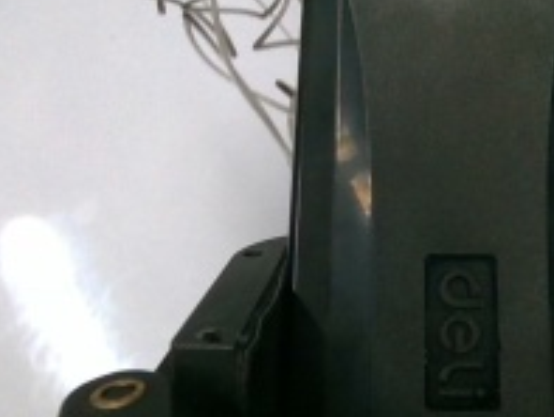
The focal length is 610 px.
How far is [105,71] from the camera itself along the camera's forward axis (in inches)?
7.66

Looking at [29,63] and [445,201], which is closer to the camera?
[445,201]

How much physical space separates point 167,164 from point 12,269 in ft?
0.160

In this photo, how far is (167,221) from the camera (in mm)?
172

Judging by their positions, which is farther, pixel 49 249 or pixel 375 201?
pixel 49 249

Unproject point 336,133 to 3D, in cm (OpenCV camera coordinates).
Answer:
(0.8, -1.0, 8.2)

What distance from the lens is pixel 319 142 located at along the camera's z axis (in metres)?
0.082

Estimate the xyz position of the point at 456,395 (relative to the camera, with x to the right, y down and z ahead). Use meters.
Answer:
(0.021, 0.022, 0.070)

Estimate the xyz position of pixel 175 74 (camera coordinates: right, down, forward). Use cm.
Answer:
(-2.8, -3.9, 18.9)

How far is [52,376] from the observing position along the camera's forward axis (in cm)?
16.4

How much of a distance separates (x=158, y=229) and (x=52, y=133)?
0.046 m

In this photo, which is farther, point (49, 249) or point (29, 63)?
point (29, 63)

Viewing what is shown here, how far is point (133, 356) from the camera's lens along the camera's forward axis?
0.527 feet

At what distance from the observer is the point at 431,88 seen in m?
0.080

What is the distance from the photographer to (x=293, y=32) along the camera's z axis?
0.612ft

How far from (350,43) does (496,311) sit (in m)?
0.041

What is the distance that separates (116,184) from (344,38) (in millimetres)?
110

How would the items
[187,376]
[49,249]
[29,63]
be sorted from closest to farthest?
1. [187,376]
2. [49,249]
3. [29,63]

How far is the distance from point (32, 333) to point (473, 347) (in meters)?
0.131

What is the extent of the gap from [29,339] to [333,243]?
11.8cm

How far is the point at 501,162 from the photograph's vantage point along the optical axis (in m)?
0.076

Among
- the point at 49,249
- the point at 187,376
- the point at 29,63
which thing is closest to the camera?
the point at 187,376

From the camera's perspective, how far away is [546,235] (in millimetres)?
72
